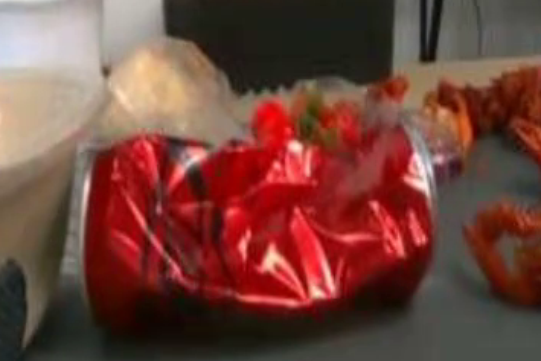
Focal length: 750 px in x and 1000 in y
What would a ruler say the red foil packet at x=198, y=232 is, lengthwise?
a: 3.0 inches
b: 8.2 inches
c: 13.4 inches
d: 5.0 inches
d
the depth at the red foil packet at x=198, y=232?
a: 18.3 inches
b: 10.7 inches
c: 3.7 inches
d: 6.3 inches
b
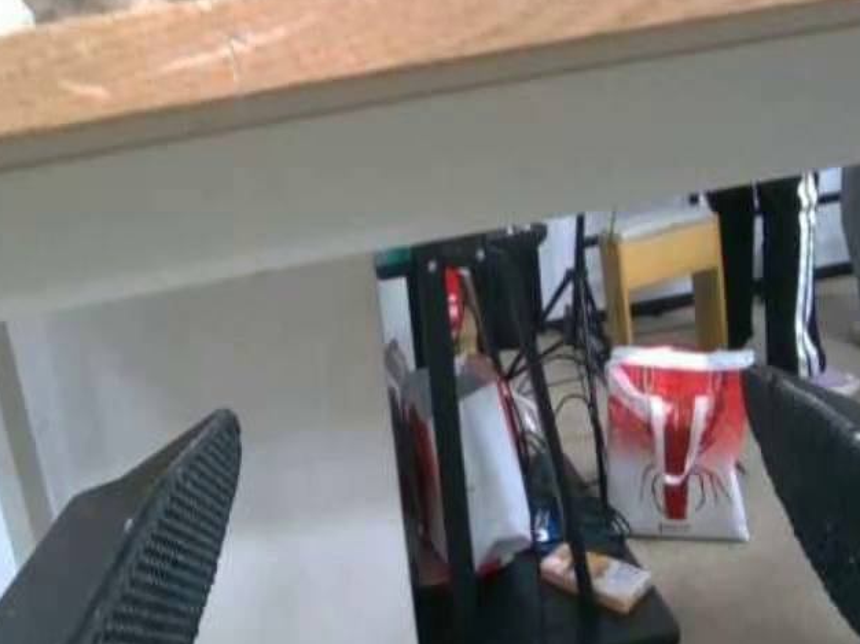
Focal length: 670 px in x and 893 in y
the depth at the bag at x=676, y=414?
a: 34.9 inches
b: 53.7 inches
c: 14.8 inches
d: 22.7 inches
b
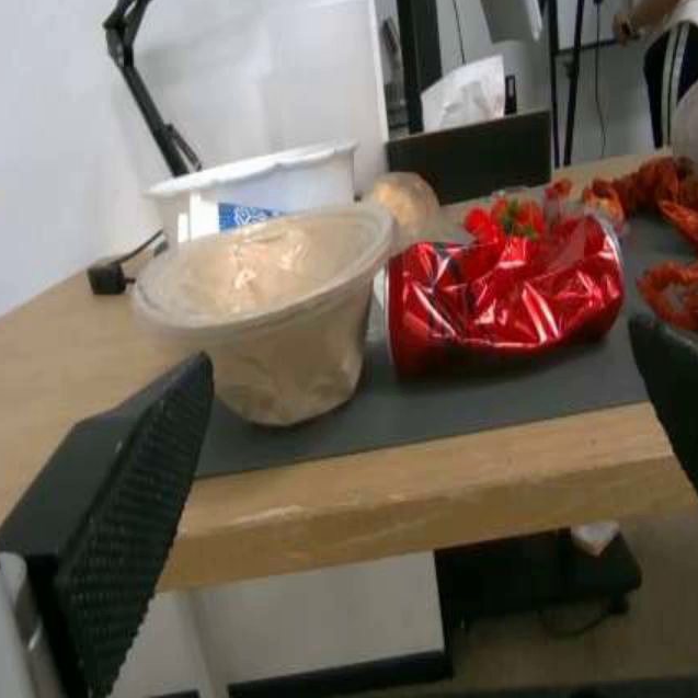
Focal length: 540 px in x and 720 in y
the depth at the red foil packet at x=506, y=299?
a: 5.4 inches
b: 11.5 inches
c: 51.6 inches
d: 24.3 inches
b
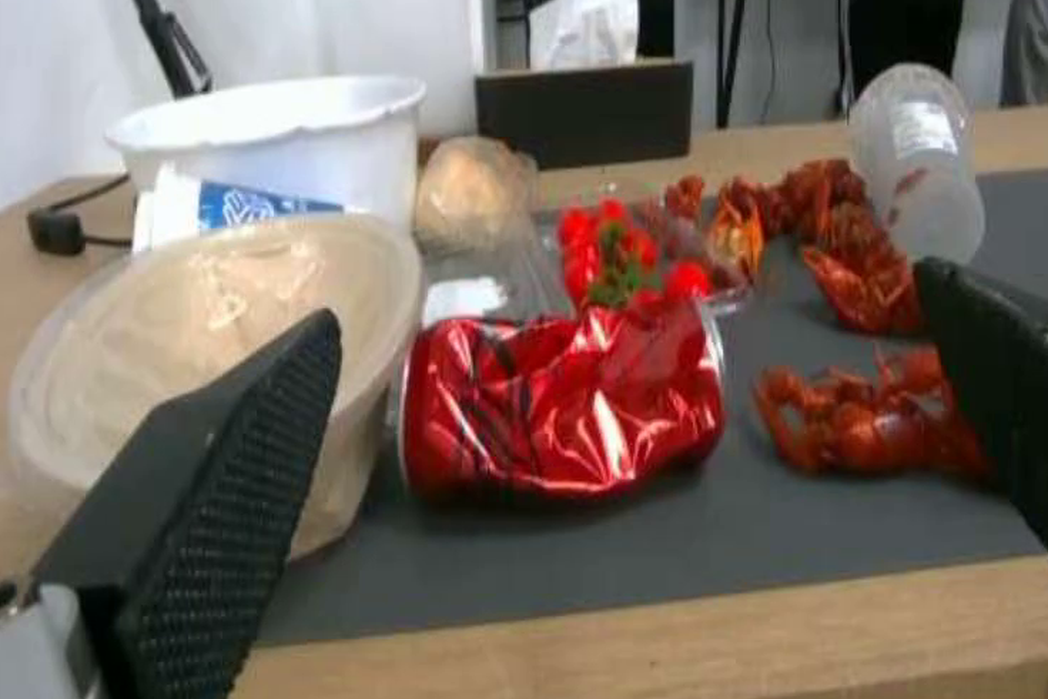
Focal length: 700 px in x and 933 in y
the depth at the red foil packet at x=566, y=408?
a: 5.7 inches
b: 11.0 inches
b
